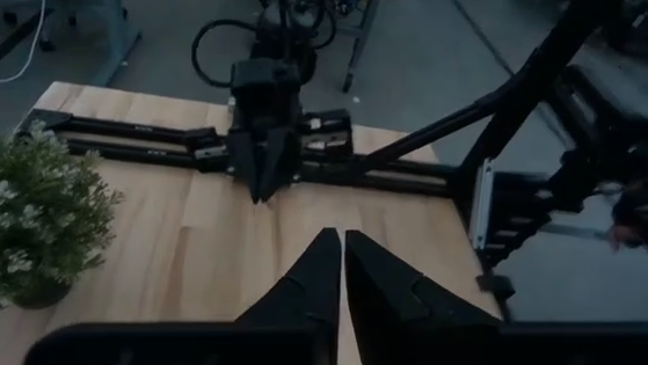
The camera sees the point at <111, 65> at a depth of 2293 mm.
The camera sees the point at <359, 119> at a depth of 2481 mm.
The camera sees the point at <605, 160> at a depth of 701 mm.
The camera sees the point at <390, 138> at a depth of 825 mm.
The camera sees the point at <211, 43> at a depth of 2801 mm.
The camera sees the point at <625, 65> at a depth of 4153 mm.
